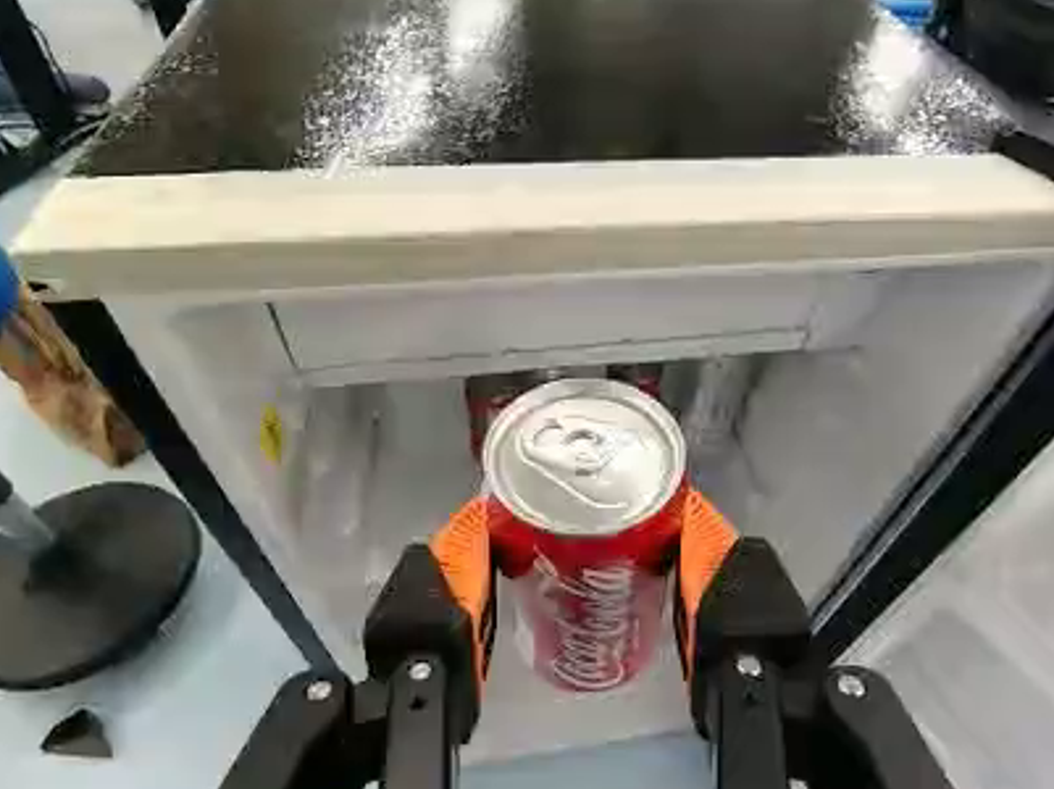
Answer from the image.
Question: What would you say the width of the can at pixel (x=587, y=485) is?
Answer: about 4.8 centimetres

